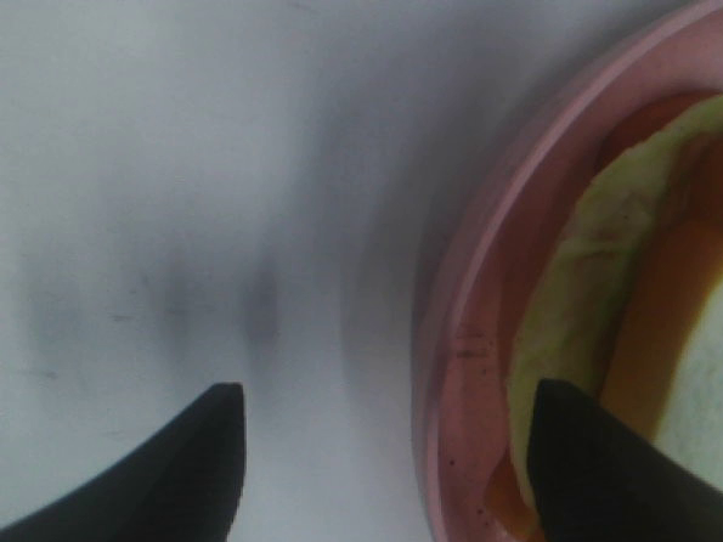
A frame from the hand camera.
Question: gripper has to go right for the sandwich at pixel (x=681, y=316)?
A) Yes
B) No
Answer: A)

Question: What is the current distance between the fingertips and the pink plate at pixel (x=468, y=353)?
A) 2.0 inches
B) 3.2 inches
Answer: A)

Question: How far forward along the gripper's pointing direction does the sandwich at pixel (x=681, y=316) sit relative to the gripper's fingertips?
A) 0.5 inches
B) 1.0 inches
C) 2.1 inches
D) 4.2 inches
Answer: A)

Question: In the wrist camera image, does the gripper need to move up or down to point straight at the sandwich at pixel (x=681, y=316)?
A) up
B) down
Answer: A)

